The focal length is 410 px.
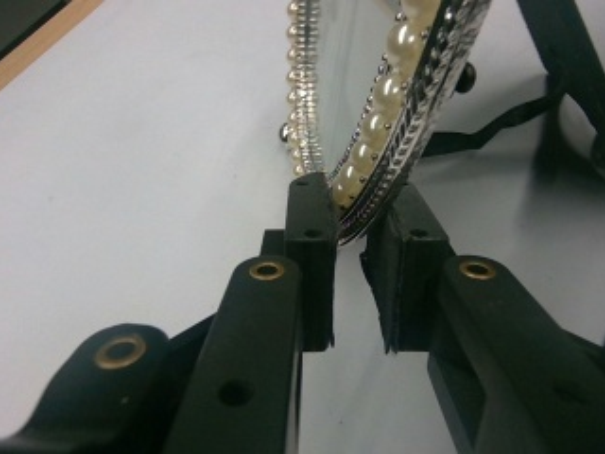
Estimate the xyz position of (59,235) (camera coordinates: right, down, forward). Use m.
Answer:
(-0.116, 0.004, 0.201)

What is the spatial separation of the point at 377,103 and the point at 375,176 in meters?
0.016

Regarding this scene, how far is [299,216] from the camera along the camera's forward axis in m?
0.093

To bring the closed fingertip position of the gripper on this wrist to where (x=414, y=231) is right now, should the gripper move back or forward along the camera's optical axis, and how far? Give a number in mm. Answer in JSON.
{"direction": "back", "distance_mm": 22}

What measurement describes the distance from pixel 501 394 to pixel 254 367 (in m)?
0.034

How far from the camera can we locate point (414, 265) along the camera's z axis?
83mm

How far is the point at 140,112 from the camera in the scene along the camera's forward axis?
24.3 centimetres

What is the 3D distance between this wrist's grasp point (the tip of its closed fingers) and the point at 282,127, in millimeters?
105

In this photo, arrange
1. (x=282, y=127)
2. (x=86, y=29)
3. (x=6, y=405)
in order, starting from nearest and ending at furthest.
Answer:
(x=6, y=405) → (x=282, y=127) → (x=86, y=29)

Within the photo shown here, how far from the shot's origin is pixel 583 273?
0.408 ft

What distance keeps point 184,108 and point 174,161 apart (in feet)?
0.136

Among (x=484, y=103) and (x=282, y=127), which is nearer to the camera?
(x=484, y=103)

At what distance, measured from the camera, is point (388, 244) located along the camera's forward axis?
90 millimetres

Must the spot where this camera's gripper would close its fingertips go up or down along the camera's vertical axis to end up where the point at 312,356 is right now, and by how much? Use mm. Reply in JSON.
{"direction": "down", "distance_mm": 47}

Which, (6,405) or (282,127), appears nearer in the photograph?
(6,405)

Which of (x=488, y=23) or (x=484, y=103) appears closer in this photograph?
(x=484, y=103)

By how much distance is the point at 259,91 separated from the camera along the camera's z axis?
8.80 inches

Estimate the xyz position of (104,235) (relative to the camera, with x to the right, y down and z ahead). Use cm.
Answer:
(-9.1, 0.4, 19.3)

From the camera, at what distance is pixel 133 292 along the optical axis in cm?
16.9

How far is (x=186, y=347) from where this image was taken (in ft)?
0.230

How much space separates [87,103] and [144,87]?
0.040 meters

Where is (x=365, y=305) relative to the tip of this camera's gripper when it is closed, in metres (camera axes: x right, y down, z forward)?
(0.012, 0.031, 0.032)

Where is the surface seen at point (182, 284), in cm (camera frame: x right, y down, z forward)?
(-4.7, 2.3, 16.5)

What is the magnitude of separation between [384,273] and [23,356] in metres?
0.154

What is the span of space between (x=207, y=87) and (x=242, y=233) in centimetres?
11.2

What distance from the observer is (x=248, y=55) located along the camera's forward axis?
0.247 metres

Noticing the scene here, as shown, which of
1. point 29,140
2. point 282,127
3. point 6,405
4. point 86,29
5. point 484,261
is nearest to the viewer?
point 484,261
